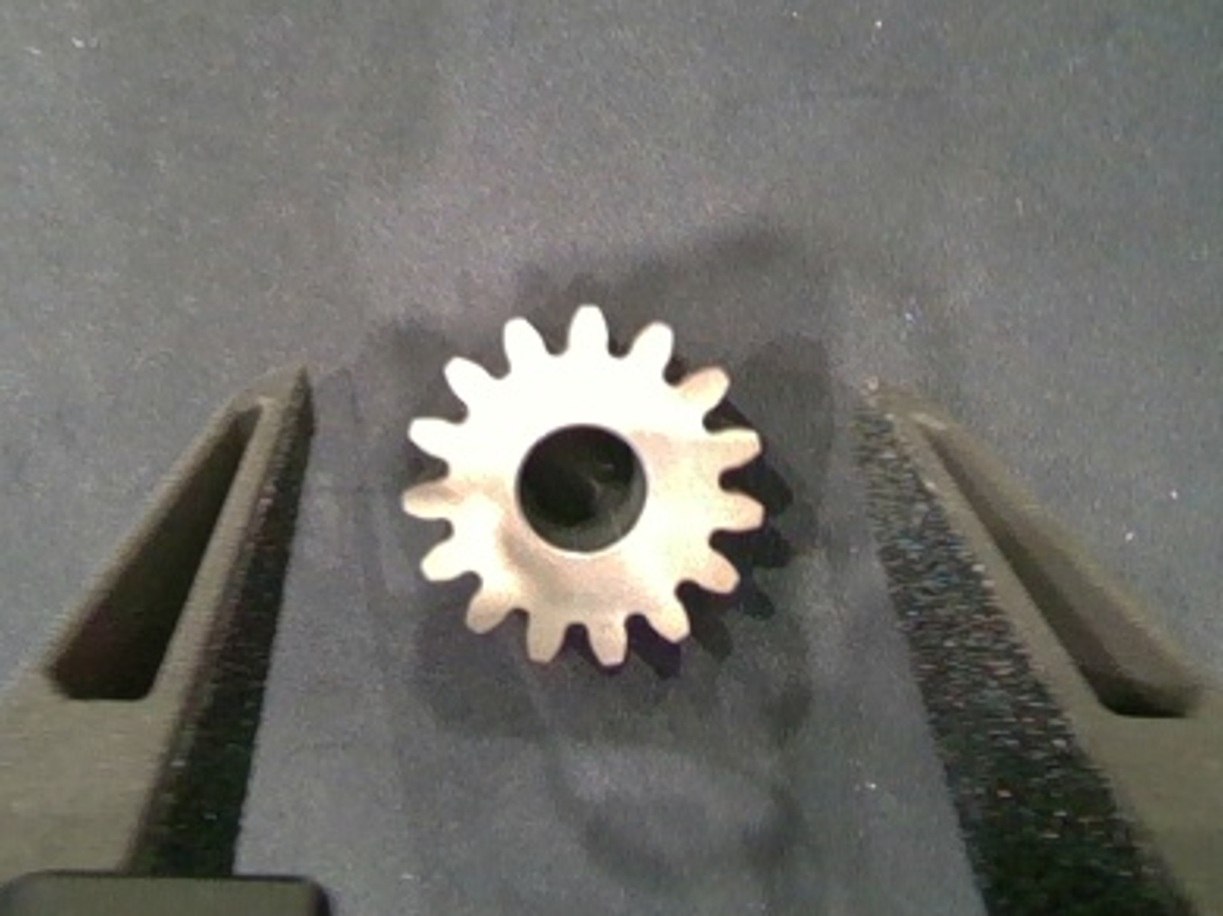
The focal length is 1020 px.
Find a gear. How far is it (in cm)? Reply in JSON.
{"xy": [581, 500], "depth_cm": 13.8}
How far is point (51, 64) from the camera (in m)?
0.14
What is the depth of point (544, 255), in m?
0.14
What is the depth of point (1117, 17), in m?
0.13
